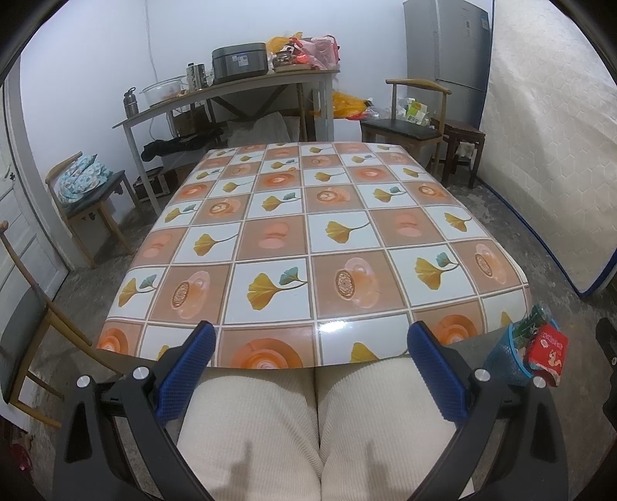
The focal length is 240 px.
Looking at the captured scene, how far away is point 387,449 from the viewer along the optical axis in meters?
0.15

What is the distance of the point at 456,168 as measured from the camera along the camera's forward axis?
65.19 inches

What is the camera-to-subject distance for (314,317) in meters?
0.24

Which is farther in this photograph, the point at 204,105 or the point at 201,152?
the point at 204,105

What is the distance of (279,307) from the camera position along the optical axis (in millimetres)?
251

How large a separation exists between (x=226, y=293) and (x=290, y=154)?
0.47 meters

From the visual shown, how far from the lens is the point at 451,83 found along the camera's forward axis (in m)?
1.25

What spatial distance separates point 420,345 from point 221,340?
195mm

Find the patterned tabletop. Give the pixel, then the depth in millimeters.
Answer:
[309, 231], 343 millimeters

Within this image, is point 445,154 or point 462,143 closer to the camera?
point 462,143

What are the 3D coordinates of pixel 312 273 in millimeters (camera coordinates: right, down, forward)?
(4, 17, 284)

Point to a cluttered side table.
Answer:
(231, 85)

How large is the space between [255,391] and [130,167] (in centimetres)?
202.8

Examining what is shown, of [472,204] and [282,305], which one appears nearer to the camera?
[282,305]

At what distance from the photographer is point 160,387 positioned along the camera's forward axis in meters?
0.06

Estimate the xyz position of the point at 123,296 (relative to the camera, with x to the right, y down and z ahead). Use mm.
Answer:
(-261, 52, 260)

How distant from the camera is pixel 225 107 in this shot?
162.0cm

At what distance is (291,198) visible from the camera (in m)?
0.42

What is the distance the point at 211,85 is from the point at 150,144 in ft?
1.68

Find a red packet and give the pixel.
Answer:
[548, 349]
